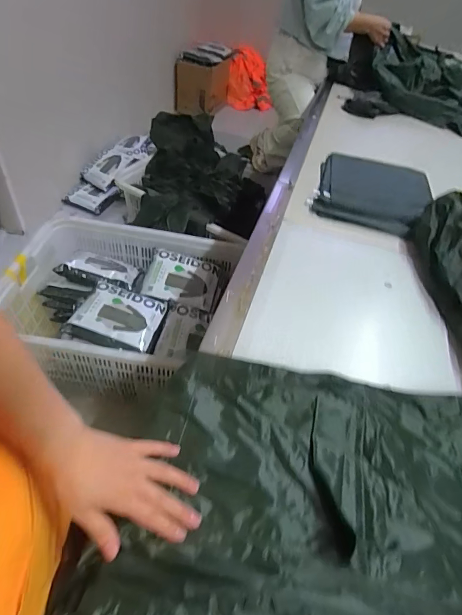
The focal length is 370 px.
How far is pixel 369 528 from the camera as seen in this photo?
1.351 ft

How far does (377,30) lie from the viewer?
4.958 feet

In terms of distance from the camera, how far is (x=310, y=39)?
1.456 m

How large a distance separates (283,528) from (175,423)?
0.173m

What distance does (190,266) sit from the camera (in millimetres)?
1377

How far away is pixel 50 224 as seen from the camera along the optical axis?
4.508 feet

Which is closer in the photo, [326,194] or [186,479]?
[186,479]

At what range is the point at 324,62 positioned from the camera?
154.8cm

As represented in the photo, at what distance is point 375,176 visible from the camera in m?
0.948

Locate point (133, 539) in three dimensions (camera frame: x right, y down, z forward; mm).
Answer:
(-100, 237, 377)

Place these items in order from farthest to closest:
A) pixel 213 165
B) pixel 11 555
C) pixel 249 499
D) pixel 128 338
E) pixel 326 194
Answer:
1. pixel 213 165
2. pixel 128 338
3. pixel 326 194
4. pixel 249 499
5. pixel 11 555

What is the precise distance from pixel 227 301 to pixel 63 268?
32.77 inches

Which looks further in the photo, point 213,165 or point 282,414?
point 213,165

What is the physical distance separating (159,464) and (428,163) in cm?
120.4

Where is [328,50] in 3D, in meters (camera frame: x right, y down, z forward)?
(0.404, -1.071, 1.536)

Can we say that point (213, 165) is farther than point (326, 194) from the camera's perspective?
Yes

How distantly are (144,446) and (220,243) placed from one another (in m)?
1.078

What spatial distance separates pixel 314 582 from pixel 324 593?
0.012 m

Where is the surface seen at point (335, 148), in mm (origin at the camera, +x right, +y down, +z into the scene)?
(316, -483, 1118)

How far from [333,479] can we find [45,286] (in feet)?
3.939

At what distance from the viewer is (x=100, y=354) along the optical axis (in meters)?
1.021

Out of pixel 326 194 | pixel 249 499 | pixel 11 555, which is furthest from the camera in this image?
pixel 326 194

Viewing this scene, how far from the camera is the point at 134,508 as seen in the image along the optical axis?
0.376 m
